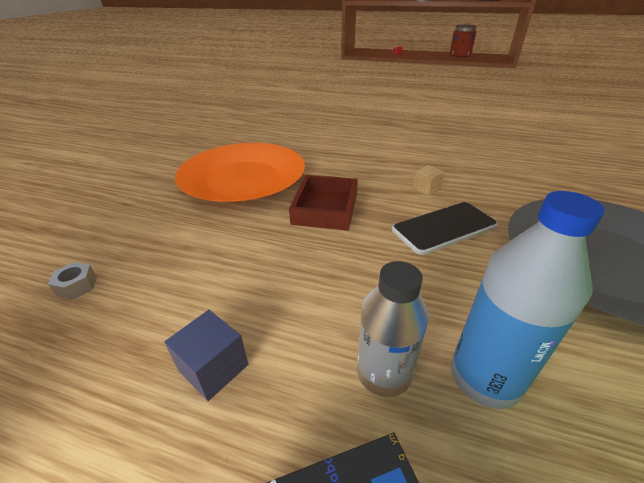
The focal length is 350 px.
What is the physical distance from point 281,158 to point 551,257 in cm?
51.8

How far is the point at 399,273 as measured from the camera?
0.25 m

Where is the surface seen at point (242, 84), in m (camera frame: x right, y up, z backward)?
(-0.254, 0.505, -1.118)

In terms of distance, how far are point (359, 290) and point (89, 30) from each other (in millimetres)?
2664

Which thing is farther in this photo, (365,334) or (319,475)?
(365,334)

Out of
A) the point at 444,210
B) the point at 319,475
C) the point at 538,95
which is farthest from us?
the point at 538,95

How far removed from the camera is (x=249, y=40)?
1.77 metres

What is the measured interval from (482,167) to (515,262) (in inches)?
18.69

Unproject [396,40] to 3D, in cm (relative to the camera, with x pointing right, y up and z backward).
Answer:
(36.5, 98.5, -170.8)

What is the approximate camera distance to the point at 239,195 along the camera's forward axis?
0.57 m

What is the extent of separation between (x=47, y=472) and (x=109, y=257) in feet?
0.85

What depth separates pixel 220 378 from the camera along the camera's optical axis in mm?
304

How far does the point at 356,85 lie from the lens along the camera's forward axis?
1.08 meters

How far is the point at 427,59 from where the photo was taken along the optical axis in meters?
1.31

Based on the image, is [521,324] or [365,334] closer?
[521,324]

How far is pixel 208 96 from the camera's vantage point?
1019 millimetres

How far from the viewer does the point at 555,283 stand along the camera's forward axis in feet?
0.70
